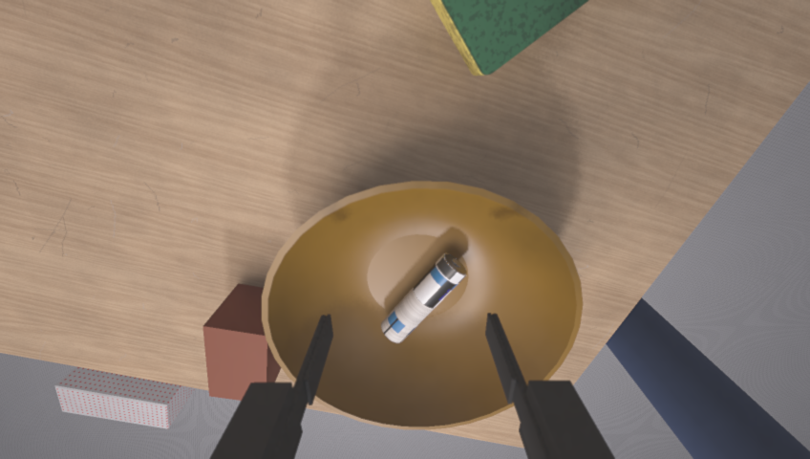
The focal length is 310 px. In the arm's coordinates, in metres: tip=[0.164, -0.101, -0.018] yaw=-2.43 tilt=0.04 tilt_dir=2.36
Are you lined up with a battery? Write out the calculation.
Battery: at (423, 297)
Spot straight below the gripper: (407, 256)
Gap right in the image: about 0.008 m
Gap up in the image: about -0.018 m
Image right, in the arm's axes = (cos(yaw), sin(yaw)) = (cos(-2.43), sin(-2.43)) = (-0.757, -0.653)
Image up, in the arm's axes = (-sin(yaw), cos(yaw)) = (0.653, -0.757)
Move = gap right * image right + gap up * image up = 0.008 * (-0.757, -0.653) + (-0.018) * (0.653, -0.757) = (-0.018, 0.008) m
Target = tip + move = (0.164, -0.101) + (-0.018, 0.008) = (0.146, -0.093) m
Length of the move = sqrt((-0.018)^2 + 0.008^2) = 0.01970 m
Lined up (within 0.02 m)? 0.01970 < 0.02, so yes
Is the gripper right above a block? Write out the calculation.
Block: at (238, 345)
Spot straight below the gripper: (407, 256)
Gap right in the image: about -0.098 m
Gap up in the image: about -0.037 m
Image right, in the arm's axes = (cos(yaw), sin(yaw)) = (cos(-2.43), sin(-2.43)) = (-0.757, -0.653)
Image up, in the arm's axes = (-sin(yaw), cos(yaw)) = (0.653, -0.757)
Move = gap right * image right + gap up * image up = -0.098 * (-0.757, -0.653) + (-0.037) * (0.653, -0.757) = (0.050, 0.092) m
Target = tip + move = (0.164, -0.101) + (0.050, 0.092) = (0.214, -0.009) m
Length of the move = sqrt(0.050^2 + 0.092^2) = 0.105 m
Lined up (within 0.02 m)? 0.105 >= 0.02, so no
